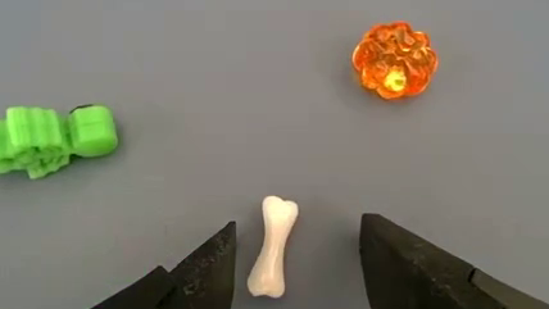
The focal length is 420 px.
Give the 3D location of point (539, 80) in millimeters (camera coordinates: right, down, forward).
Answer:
(80, -23, 130)

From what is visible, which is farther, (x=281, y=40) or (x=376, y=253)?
(x=281, y=40)

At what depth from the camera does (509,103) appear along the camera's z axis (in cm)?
12.6

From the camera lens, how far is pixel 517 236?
0.371ft

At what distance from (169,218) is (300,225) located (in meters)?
0.033

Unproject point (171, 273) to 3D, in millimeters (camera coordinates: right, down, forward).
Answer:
(-18, 20, 69)

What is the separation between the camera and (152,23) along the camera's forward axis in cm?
12.0

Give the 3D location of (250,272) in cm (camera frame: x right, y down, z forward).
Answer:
(-0.6, 2.9, 10.1)

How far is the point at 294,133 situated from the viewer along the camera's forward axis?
0.115 meters

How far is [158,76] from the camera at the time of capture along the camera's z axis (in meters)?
0.115

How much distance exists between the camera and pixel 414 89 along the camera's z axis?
118 millimetres

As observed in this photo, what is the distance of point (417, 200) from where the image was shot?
0.113 metres

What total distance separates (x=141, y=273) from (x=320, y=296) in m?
0.044

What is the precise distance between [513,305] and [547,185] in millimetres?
70

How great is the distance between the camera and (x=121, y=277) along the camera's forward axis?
97 millimetres

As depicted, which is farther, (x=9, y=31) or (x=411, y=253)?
(x=9, y=31)

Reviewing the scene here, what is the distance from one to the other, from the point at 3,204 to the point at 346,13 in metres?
0.110

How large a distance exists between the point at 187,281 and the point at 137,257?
3.9 cm

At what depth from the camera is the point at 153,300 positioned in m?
0.060
